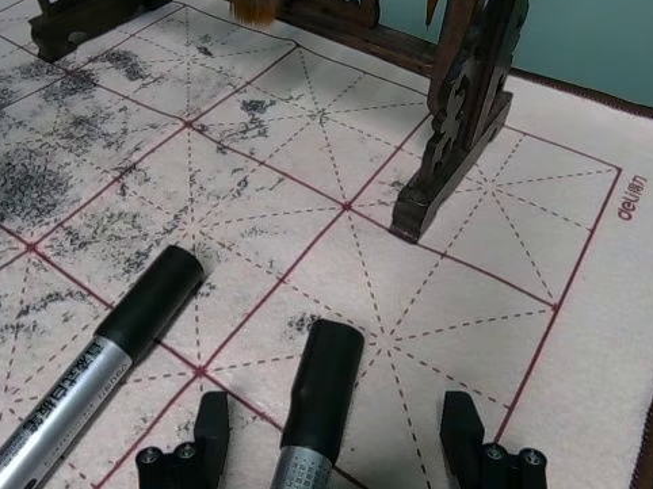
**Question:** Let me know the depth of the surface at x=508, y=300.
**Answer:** The surface at x=508, y=300 sits about 21.6 cm away.

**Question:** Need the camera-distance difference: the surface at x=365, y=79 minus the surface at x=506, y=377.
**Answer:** About 11.8 cm.

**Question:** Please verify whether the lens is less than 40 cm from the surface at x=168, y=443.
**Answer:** yes

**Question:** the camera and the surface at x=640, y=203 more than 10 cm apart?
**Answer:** yes

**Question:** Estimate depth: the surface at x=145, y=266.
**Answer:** 22.3 cm from the camera.

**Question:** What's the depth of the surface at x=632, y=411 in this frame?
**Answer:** It's 18.7 cm away.

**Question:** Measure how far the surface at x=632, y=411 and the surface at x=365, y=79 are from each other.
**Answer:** Just about 21.6 cm.

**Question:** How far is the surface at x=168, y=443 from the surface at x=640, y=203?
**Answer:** Best guess: 22.9 cm.

